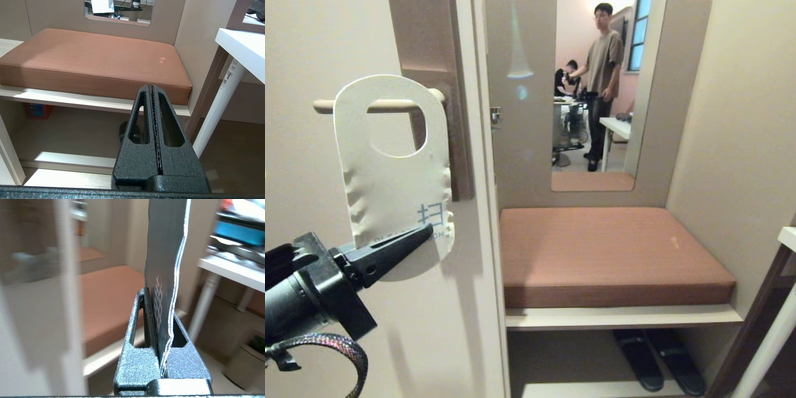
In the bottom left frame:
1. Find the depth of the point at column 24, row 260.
Around 8 inches.
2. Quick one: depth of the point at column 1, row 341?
Depth: 10 inches.
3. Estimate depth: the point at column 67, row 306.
Looks like 12 inches.
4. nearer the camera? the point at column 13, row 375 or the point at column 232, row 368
The point at column 13, row 375 is nearer.
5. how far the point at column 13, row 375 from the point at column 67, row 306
roughly 5 inches
